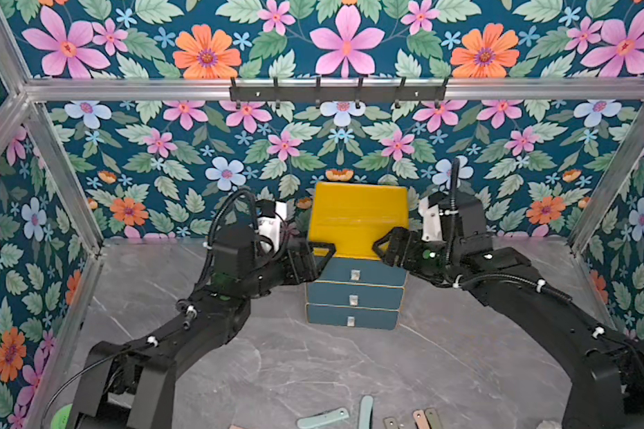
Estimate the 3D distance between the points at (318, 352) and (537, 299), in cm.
50.5
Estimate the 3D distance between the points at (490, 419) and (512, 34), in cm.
68.8
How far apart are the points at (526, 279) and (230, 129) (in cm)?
67.1
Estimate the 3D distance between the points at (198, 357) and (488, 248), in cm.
43.9
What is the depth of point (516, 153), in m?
1.08
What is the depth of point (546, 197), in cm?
116.6
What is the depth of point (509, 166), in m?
1.10
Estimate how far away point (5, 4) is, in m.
0.84
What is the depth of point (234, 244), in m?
0.73
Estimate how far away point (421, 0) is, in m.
0.84
